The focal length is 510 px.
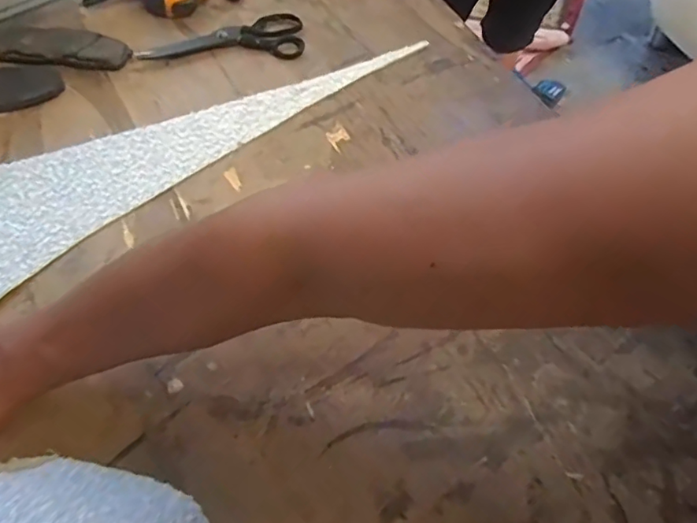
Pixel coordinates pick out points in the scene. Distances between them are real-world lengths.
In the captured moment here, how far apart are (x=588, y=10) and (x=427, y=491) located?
2454 millimetres

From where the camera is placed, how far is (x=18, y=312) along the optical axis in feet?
1.341

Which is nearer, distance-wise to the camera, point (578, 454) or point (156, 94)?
point (578, 454)

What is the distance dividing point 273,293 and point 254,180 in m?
0.285

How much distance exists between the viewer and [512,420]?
1.413 feet

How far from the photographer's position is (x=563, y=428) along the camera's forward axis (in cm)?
43.4

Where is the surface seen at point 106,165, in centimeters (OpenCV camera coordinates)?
(-24.4, -9.6, 50.1)

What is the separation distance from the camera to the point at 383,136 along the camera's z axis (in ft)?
1.886

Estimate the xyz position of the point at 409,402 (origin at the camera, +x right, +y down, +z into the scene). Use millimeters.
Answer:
(49, 116, 424)

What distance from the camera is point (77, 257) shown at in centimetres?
44.5

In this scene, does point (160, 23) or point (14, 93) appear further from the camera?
point (160, 23)

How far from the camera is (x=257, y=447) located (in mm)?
389

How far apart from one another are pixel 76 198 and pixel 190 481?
286mm

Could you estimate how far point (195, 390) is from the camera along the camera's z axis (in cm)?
40.6

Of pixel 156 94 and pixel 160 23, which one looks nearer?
pixel 156 94

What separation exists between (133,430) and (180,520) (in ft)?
0.292

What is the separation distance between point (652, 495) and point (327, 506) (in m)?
0.259

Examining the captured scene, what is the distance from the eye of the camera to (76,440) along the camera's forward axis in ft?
1.206

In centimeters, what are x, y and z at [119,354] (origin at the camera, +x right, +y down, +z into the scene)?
(-14.9, 6.1, 32.4)

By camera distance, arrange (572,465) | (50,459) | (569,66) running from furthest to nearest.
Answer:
(569,66)
(572,465)
(50,459)

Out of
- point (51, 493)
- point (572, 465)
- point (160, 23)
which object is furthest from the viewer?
point (160, 23)

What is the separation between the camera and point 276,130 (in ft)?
1.820

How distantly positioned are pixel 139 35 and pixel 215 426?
48.6cm
